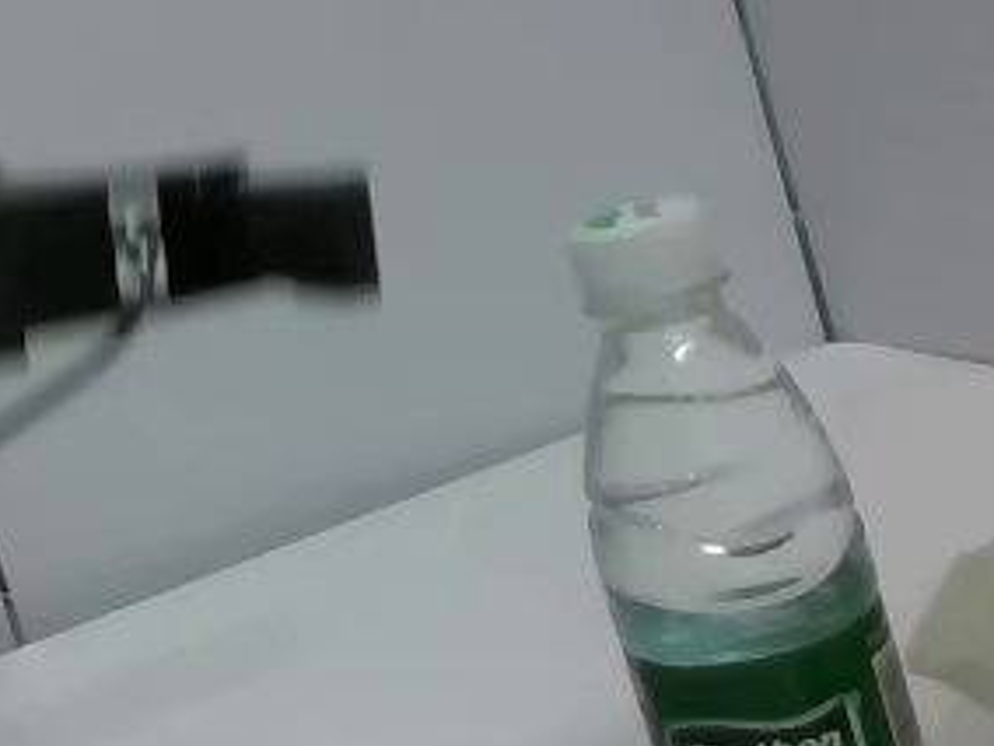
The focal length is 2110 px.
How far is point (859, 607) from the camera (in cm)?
46.6
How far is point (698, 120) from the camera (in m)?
0.963
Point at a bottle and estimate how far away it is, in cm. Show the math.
Location: (757, 709)
Opposite edges: (617, 633), (873, 559)
Size in the image = √((873 − 617)² + (633 − 559)²) = 266 px
Physical size ≈ 5.8 cm
Depth = focal length × physical size ÷ size in the image = 2110 × 5.8 ÷ 266 = 46.0 cm
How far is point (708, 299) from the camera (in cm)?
46.7
